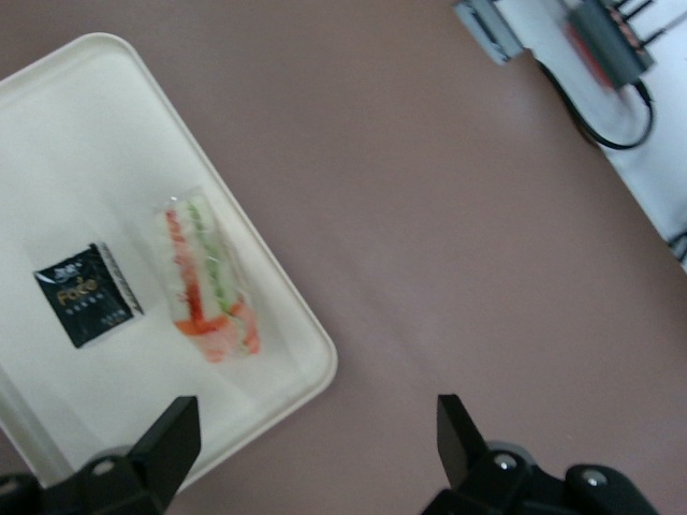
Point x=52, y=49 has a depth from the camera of 37.3 cm.
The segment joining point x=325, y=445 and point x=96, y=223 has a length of 29.0 cm.
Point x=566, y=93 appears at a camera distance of 41.7 cm.
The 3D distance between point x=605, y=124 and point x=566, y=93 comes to 5.3 cm.
